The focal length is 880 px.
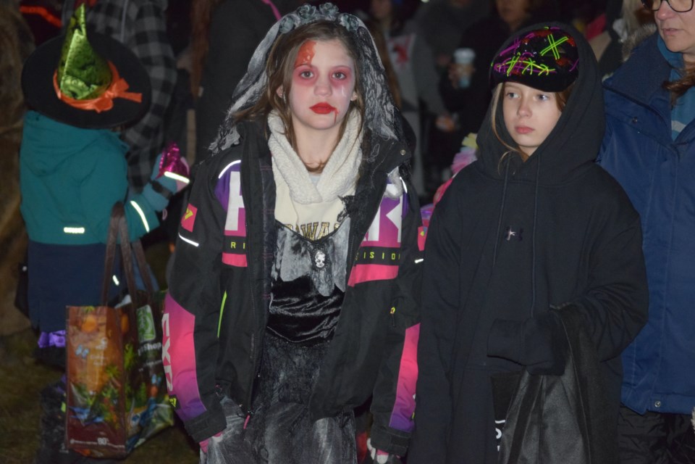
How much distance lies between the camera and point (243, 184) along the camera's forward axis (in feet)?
10.5

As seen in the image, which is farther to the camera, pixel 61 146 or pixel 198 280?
pixel 61 146

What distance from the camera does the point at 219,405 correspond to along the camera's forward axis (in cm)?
325

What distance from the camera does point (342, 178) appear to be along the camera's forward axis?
10.9ft

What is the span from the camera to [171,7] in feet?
26.8

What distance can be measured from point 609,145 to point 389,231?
942 millimetres

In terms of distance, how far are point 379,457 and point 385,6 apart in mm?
6008

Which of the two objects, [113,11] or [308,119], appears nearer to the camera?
[308,119]

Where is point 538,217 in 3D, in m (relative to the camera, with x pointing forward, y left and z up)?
(3.12, -0.68, 0.05)

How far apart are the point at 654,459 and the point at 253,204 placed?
1807 millimetres

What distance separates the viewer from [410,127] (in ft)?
12.4

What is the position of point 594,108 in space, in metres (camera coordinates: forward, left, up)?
(3.16, -0.88, 0.44)

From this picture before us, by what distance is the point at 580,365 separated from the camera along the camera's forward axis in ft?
9.73

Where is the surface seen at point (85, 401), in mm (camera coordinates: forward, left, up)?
(4328, 1284, -827)

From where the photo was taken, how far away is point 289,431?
3311 millimetres

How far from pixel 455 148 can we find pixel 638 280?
5077mm

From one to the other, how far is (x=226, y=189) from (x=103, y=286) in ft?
4.50

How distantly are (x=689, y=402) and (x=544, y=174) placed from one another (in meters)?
1.02

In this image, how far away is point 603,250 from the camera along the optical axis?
308cm

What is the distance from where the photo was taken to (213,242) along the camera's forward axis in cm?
324

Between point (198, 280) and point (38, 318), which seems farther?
point (38, 318)

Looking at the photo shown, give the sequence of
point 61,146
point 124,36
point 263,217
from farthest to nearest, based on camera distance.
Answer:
point 124,36 > point 61,146 > point 263,217

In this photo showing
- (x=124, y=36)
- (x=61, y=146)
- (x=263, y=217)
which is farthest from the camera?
(x=124, y=36)
